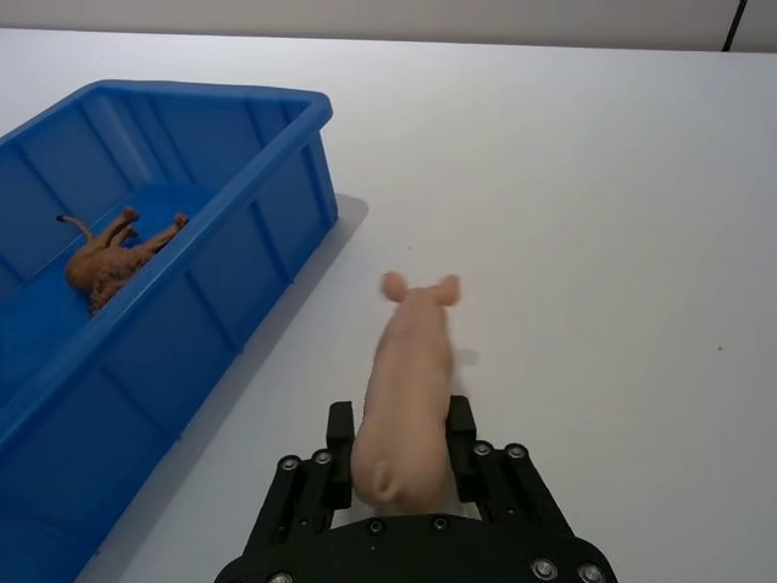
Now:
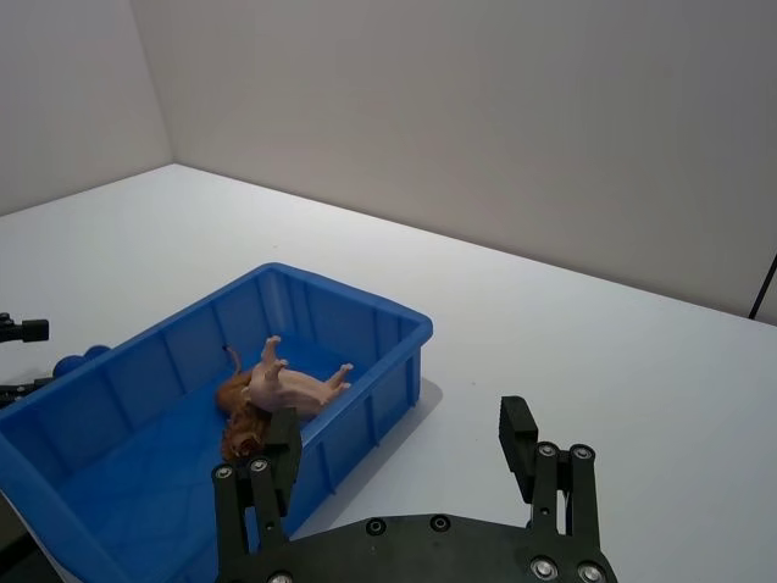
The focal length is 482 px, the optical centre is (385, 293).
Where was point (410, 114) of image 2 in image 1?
out of view
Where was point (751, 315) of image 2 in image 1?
[726, 47]
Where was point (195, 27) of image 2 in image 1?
out of view
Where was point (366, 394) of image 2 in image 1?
[247, 199]
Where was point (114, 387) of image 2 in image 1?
out of view
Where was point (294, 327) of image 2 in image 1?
[162, 172]
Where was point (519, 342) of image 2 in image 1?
[454, 131]
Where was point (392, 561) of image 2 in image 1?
on the gripper
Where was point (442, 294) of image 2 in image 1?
[350, 101]
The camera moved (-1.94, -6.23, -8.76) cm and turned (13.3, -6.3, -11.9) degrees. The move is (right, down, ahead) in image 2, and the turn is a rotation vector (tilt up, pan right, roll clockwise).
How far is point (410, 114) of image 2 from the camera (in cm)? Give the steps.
Match in image 1: out of view, so can't triangulate
Estimated depth ~ 56.8 cm
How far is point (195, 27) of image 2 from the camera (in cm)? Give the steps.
Match in image 1: out of view, so can't triangulate
Estimated depth ~ 72.8 cm
